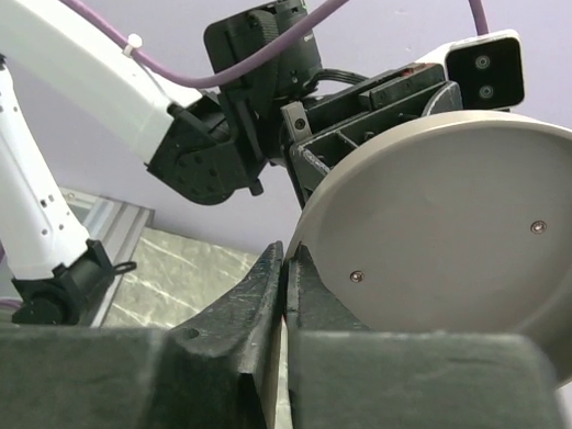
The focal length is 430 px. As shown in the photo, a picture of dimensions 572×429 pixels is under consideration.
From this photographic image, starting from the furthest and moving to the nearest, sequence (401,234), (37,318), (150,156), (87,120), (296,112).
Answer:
(87,120)
(37,318)
(150,156)
(296,112)
(401,234)

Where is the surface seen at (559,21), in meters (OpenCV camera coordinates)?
(0.391, -0.276, 0.590)

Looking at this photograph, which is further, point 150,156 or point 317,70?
point 150,156

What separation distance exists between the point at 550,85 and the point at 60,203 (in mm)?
694

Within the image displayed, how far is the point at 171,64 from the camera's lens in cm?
62.9

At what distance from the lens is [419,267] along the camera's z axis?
0.520ft

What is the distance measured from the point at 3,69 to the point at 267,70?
0.26 meters

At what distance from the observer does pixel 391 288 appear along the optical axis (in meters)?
0.16

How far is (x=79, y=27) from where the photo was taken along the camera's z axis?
1.002 feet

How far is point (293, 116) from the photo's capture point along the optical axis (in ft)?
0.69

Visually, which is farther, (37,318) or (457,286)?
(37,318)

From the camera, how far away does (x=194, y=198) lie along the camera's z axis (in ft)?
1.07

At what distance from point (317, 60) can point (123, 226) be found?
0.54m

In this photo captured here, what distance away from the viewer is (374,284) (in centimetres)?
16.2

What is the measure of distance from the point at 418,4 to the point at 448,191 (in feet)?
1.76

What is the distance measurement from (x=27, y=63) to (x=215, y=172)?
0.518 ft

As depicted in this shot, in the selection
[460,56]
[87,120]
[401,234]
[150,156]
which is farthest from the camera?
[87,120]

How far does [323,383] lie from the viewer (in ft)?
0.10

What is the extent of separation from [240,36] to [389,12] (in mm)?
400

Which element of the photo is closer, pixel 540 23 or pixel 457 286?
pixel 457 286

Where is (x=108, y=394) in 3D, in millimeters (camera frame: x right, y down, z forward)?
(-13, 13, 32)

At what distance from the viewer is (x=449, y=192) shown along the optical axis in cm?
14.1

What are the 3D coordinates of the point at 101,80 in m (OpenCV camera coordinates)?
(-0.130, -0.095, 0.306)
